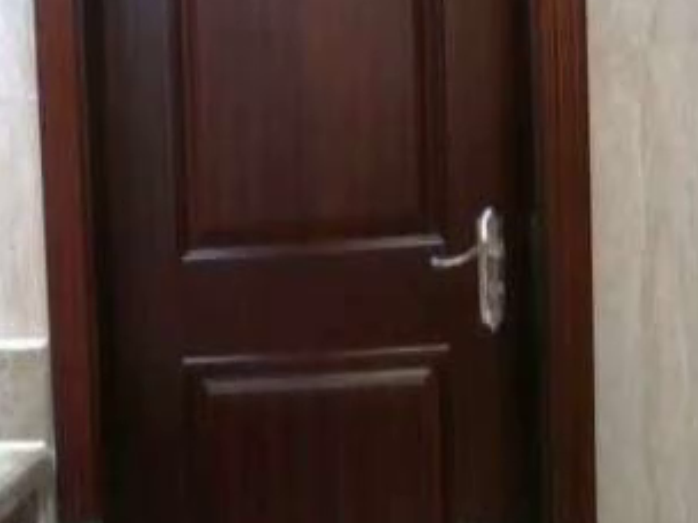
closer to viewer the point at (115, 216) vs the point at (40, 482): the point at (40, 482)
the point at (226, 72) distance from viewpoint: 1.2 m
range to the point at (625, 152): 1.2 m
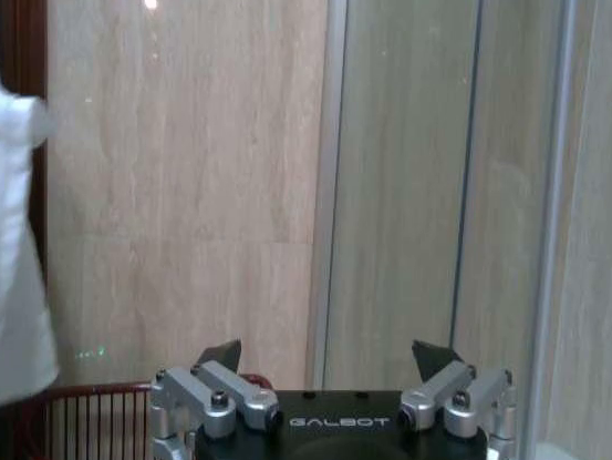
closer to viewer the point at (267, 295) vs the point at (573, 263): the point at (267, 295)
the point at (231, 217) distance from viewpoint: 0.7 m
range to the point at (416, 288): 0.5 m
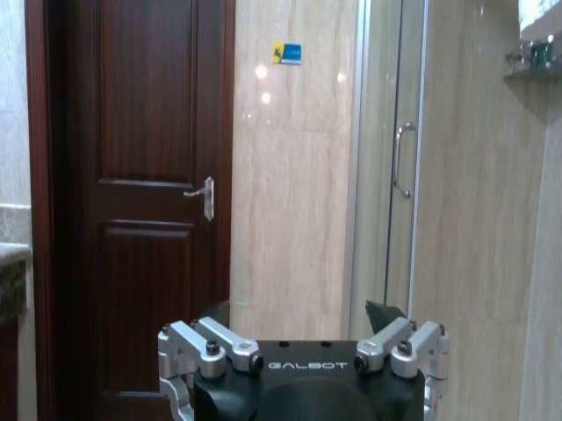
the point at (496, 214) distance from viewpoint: 1.3 m
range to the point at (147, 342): 1.3 m
